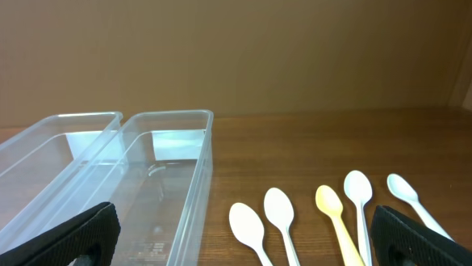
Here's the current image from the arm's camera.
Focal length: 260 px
**Robot, how far forward along the gripper's axis is the yellow plastic spoon at (328,202) from your fingertips?**
20.0 cm

**Relative to where the hand is now, is the container at (41,158) left or right?**
left

**Operator check: the yellow plastic spoon at (328,202) left or right of TCP?**
right

**If we only count the gripper's forward direction, how far is the container at (41,158) from the fingertips?**
27.0 cm

